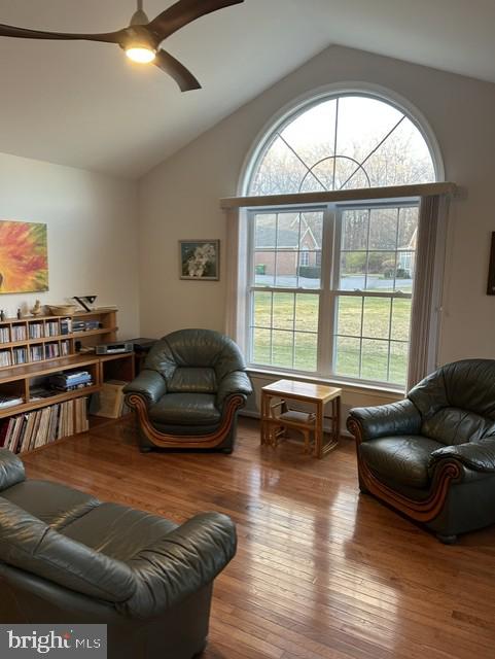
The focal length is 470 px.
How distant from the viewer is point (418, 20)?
9.70 feet

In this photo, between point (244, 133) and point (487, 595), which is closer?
point (487, 595)

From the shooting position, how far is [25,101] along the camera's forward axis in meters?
3.62

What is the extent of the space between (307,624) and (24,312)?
362cm

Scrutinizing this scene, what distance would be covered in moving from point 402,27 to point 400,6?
388 mm

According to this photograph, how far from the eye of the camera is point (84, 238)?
5035 millimetres

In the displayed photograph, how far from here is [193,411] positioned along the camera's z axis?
161 inches

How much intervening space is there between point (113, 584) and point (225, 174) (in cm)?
433

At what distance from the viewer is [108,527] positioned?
86.7 inches

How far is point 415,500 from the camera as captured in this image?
3000mm

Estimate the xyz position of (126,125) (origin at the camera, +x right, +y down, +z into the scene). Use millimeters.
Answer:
(-1144, -1924, 4414)

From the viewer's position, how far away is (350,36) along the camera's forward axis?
3889mm

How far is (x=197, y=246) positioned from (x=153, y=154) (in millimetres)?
1104

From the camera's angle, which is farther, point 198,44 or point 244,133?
point 244,133

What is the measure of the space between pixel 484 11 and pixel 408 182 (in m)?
1.73

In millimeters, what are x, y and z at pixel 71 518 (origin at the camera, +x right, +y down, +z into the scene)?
(-860, 923, 2291)

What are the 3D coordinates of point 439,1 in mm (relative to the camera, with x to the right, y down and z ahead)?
(1064, -1813, 2592)

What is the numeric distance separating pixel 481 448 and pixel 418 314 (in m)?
1.50

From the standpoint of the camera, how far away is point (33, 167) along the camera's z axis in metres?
4.43

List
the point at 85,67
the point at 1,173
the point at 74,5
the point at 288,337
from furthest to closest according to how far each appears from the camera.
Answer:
1. the point at 288,337
2. the point at 1,173
3. the point at 85,67
4. the point at 74,5

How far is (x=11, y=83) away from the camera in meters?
3.38

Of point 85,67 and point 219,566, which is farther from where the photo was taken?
point 85,67

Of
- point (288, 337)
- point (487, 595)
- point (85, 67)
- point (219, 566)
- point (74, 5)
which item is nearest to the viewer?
point (219, 566)
